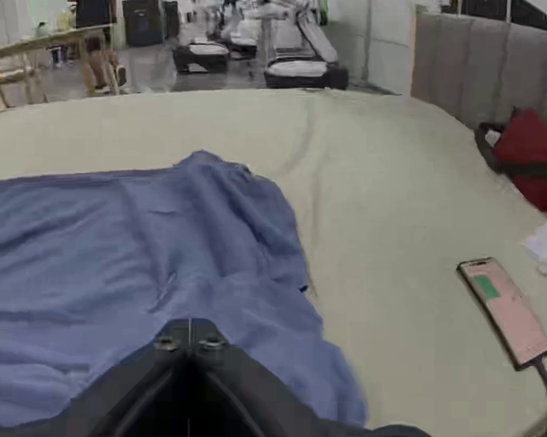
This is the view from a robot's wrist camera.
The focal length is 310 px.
The point at (216,304) appears at a camera distance of 28.8 cm.
The point at (280,233) is at a depth of 38.5 cm.
The range from the camera to the point at (200,201) is 40.9 cm.
From the lens, the point at (53,316) is about 24.8 cm away.
